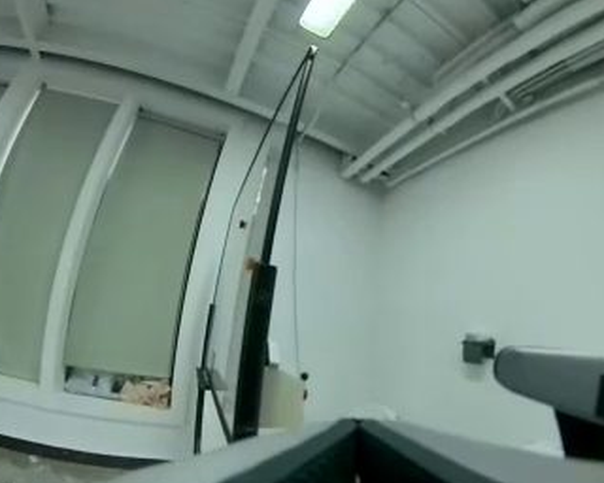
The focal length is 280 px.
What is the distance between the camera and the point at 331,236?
7.420 feet

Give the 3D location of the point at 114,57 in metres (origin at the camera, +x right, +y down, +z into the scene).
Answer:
(-1.308, -1.283, 1.692)

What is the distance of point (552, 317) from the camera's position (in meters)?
0.990

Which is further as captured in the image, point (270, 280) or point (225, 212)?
point (225, 212)

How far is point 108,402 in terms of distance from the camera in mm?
1403

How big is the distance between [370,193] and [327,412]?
6.162ft

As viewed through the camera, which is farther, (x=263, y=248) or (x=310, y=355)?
(x=310, y=355)

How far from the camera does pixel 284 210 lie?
2.166 m

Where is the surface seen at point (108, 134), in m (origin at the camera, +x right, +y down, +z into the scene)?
(-1.324, -0.748, 1.786)

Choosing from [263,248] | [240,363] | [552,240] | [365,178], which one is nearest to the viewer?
[240,363]

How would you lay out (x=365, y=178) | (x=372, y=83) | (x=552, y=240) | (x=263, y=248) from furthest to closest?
(x=365, y=178)
(x=372, y=83)
(x=552, y=240)
(x=263, y=248)

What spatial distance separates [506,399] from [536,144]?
56.31 inches

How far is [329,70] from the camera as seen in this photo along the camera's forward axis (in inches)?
73.09

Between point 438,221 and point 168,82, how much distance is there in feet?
7.372

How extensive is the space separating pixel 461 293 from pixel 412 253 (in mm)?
557

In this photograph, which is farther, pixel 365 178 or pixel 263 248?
pixel 365 178

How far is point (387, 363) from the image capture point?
1880 mm

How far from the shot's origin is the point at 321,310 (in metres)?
2.062

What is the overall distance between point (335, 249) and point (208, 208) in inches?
39.00

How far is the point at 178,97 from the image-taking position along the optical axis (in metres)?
2.031

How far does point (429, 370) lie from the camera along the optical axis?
1536mm

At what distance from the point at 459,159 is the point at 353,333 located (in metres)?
1.528

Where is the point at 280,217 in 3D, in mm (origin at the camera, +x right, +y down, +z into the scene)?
(-161, -176, 2138)
